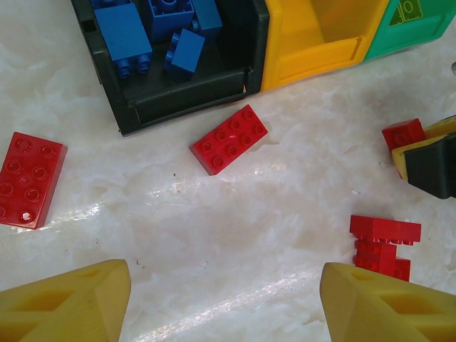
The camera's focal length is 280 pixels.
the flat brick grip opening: 1.3 inches
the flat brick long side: 2.6 inches
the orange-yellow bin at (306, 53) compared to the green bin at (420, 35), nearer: the orange-yellow bin
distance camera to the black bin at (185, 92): 8.3 inches
